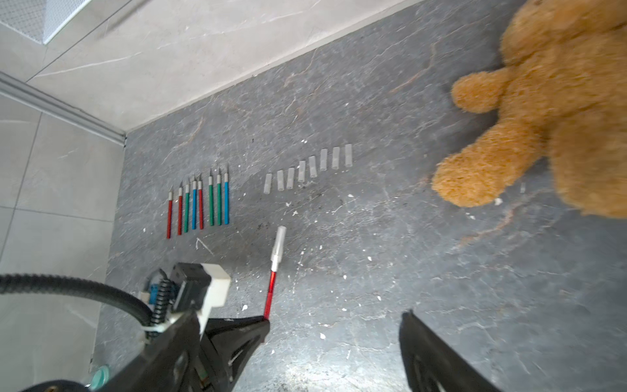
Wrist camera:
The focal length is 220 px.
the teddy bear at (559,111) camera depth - 24.8 cm
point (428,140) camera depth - 36.5 cm
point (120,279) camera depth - 58.7 cm
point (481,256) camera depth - 30.5 cm
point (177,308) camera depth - 17.3 cm
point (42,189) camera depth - 59.5 cm
